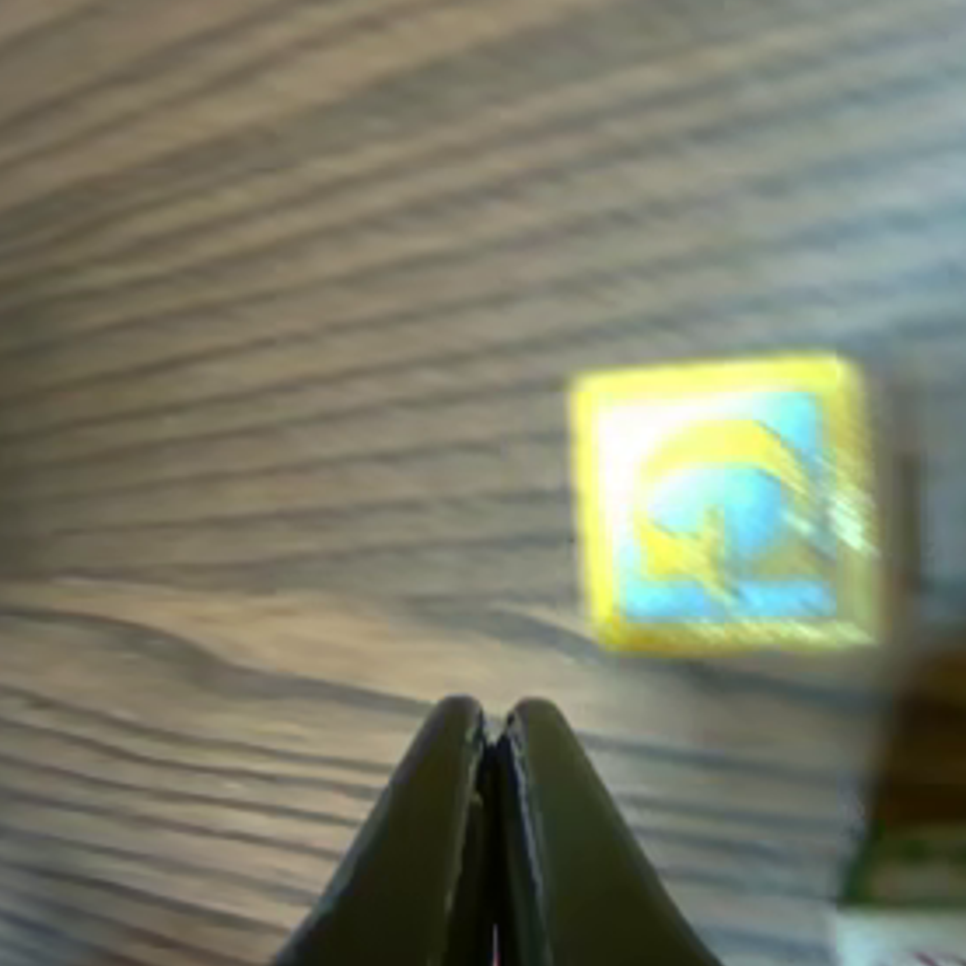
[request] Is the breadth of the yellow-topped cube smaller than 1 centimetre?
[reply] No.
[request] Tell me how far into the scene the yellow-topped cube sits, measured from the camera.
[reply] Roughly 11.5 centimetres.
